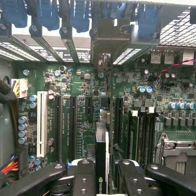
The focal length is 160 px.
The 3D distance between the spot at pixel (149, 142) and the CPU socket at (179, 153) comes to 5 cm.
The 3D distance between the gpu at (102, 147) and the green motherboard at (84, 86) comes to 11 cm.
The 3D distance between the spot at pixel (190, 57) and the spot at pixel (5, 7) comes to 20 cm.
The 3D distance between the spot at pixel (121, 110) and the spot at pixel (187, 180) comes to 14 cm.
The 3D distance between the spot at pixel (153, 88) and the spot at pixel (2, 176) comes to 21 cm.
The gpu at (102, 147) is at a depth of 13 cm.
